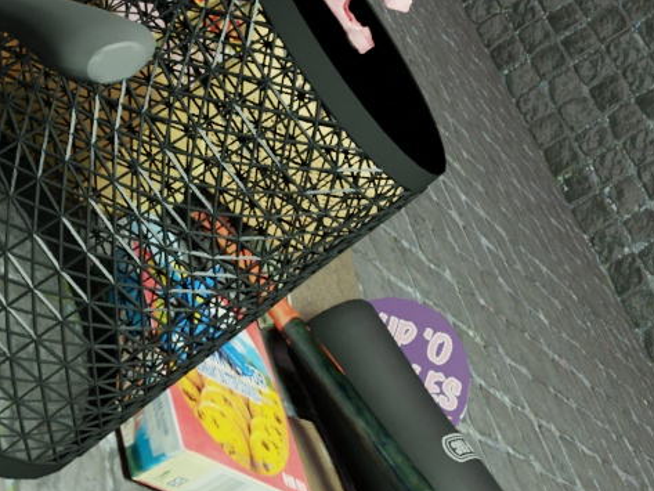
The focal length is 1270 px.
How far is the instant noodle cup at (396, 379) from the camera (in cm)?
100.8
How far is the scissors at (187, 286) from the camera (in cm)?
76.4
